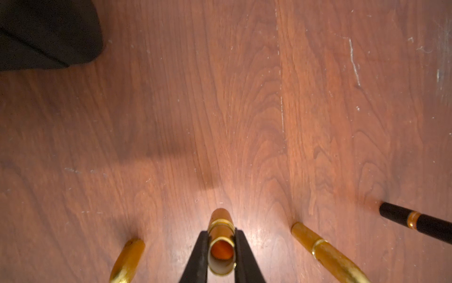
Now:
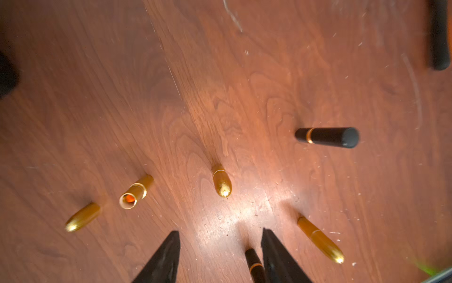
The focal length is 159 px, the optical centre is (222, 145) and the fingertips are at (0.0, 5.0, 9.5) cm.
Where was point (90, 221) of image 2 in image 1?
[135, 272]
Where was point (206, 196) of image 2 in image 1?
[277, 259]
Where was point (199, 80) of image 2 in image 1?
[306, 122]
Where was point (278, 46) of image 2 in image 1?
[386, 112]
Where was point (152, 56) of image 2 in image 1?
[268, 80]
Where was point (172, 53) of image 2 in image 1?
[289, 83]
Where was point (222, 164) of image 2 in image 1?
[303, 222]
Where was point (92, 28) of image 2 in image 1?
[213, 23]
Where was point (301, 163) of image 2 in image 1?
[377, 241]
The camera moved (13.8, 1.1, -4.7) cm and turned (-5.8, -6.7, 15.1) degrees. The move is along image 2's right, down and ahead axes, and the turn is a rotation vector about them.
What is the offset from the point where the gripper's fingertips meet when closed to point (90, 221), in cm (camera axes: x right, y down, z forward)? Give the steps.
Match in image 1: (135, 272)
Lens distortion: small
With the camera's turn undone = (135, 272) rotated by (5.8, 6.7, -15.1) degrees = (192, 257)
Disparity in x = 192 - 90 = 102 px
Pixels from centre = 192 - 222 = -30 px
Depth = (focal length × move right - pixels from centre × move ahead) / disparity = (159 × 13.8 - (-30) × (-4.7)) / 102 = (2194.2 - 141) / 102 = 2053.2 / 102 = 20.1 cm
Right of the camera ≈ -16.8 cm
Down from the camera ≈ 9.0 cm
Offset = (right, down, depth) - fingertips = (-16.8, 9.0, 20.1) - (0.0, 5.0, 9.5) = (-16.8, 4.0, 10.6) cm
If I closed now, would that point be between the fingertips? no
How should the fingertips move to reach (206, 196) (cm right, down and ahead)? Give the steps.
Match in image 1: (277, 259)
Lens distortion: small
With the camera's turn undone = (277, 259) rotated by (5.8, 6.7, -15.1) degrees = (321, 222)
Disparity in x = 321 - 206 = 115 px
Pixels from centre = 321 - 222 = 99 px
Depth = (focal length × move right - pixels from centre × move ahead) / disparity = (159 × 13.8 - 99 × (-4.7)) / 115 = (2194.2 - (-465.3)) / 115 = 2659.5 / 115 = 23.1 cm
Right of the camera ≈ -2.4 cm
Down from the camera ≈ 6.9 cm
Offset = (right, down, depth) - fingertips = (-2.4, 6.9, 23.1) - (0.0, 5.0, 9.5) = (-2.4, 1.9, 13.6) cm
If I closed now, would that point be between the fingertips? no
